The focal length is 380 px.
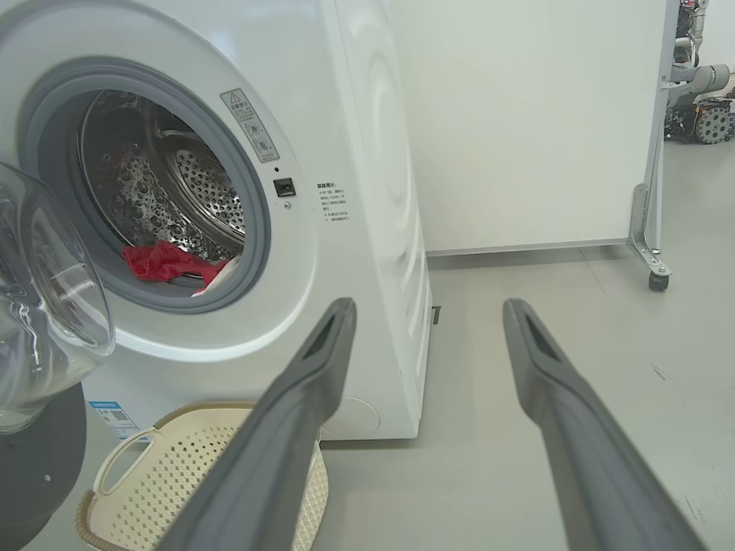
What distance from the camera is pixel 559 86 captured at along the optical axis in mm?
781

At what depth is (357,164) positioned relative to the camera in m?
0.40

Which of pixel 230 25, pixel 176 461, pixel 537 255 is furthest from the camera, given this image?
pixel 537 255

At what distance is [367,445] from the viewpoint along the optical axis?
63.0 centimetres

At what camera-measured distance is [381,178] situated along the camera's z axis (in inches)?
19.89

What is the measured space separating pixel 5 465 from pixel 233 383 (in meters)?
0.29

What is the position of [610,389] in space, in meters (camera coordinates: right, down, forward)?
(0.436, 0.203, 0.608)

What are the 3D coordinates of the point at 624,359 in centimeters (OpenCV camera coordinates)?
(50.2, 16.2, 66.2)

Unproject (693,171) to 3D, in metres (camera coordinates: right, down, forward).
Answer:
(1.408, -0.463, 1.463)

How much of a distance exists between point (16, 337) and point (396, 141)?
1.737 feet

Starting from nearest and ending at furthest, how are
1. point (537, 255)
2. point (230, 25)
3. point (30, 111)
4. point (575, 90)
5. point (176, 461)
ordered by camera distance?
1. point (230, 25)
2. point (30, 111)
3. point (176, 461)
4. point (575, 90)
5. point (537, 255)

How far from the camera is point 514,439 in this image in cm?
56.9

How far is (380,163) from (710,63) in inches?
107.08

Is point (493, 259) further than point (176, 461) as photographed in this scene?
Yes

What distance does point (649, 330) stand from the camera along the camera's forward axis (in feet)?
2.34

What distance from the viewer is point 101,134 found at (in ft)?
1.94

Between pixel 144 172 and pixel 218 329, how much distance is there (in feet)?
0.96

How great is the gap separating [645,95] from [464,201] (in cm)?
44.9

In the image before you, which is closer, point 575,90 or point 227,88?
point 227,88

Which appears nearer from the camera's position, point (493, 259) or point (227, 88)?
point (227, 88)

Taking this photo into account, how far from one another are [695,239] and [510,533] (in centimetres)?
105.7

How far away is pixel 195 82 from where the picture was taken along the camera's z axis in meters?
0.40

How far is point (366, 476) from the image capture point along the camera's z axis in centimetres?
57.6
